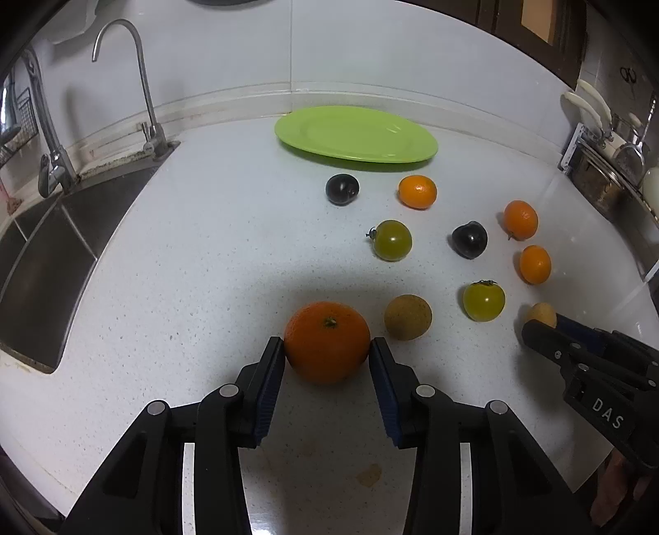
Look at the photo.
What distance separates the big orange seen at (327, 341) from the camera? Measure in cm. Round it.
10 cm.
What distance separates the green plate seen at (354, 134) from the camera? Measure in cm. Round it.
31 cm.
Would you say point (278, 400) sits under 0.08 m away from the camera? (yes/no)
No.
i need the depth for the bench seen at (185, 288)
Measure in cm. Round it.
16 cm.
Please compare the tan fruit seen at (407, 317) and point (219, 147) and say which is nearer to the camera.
The tan fruit seen at (407, 317).
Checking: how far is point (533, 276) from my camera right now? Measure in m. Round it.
0.16 m.
